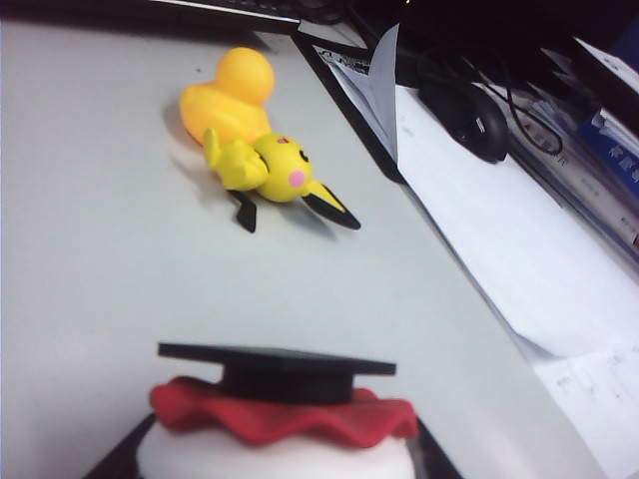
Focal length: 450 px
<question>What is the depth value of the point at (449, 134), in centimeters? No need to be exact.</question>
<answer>The point at (449, 134) sits about 43 cm away.</answer>
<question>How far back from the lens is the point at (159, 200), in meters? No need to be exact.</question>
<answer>The camera is 0.18 m from the point at (159, 200).</answer>
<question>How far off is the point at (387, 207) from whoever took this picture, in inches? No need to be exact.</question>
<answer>The point at (387, 207) sits about 11 in away.</answer>
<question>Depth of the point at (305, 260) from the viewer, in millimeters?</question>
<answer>197 mm from the camera.</answer>
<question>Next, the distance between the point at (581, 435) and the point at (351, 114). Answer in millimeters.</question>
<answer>My estimate is 246 mm.</answer>
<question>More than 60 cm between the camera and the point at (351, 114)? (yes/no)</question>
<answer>No.</answer>
